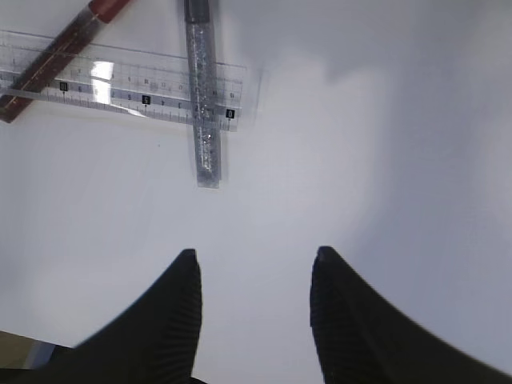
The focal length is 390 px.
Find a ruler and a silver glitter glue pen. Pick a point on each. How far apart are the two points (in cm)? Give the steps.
Ruler: at (110, 79), depth ≈ 23.0 cm
Silver glitter glue pen: at (202, 64), depth ≈ 22.1 cm
Difference across the image ≈ 5.5 cm
Depth difference = 23.0 - 22.1 = 0.9 cm
Distance = sqrt(difference across the image^2 + depth difference^2) = sqrt(5.5^2 + 0.9^2) = 5.6 cm
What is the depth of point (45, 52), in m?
0.23
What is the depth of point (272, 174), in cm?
25.1
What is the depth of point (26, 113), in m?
0.26
